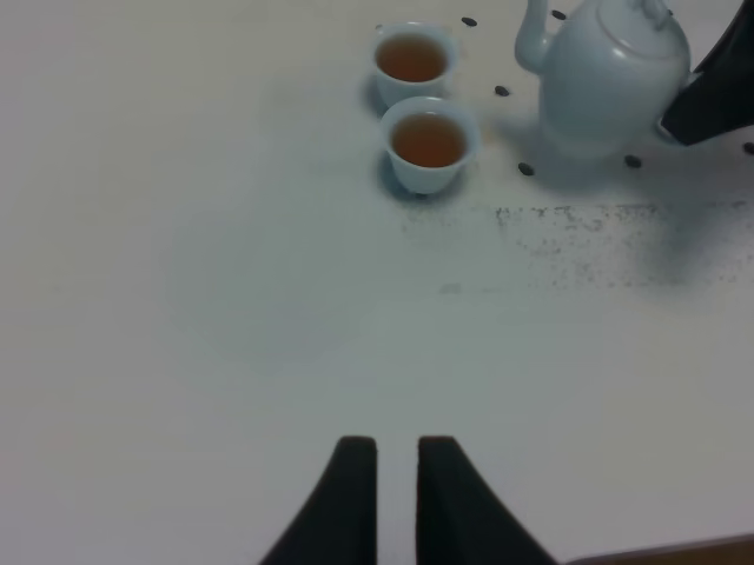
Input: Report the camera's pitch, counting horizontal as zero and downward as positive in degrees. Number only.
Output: 56
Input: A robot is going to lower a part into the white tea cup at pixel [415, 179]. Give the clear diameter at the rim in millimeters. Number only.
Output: 52
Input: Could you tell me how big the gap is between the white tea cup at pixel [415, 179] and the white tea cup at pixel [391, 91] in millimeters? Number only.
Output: 17
